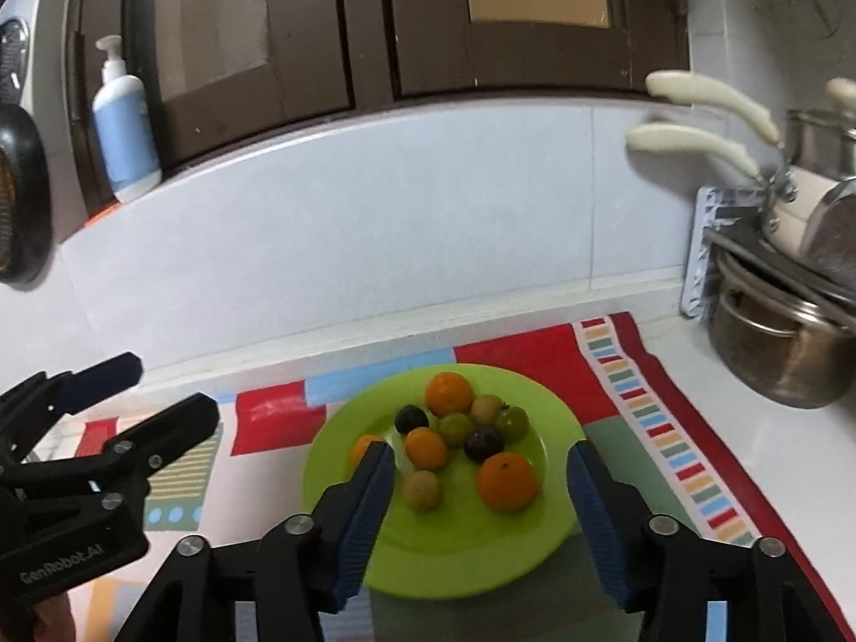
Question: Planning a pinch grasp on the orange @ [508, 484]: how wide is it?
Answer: 1.6 inches.

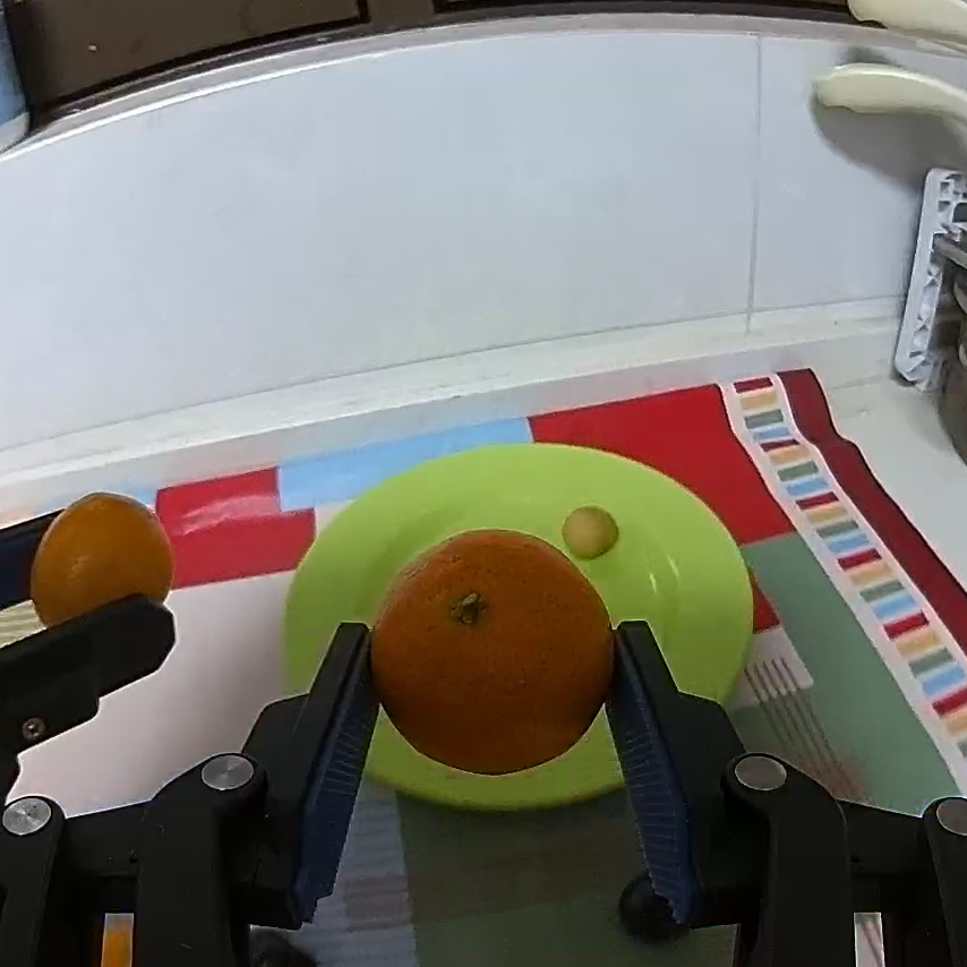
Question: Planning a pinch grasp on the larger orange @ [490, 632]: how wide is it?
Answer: 1.5 inches.

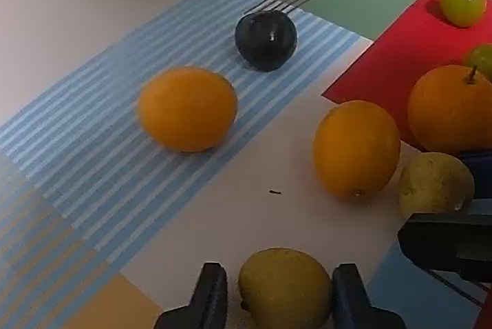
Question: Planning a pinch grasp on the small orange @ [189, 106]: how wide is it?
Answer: 1.4 inches.

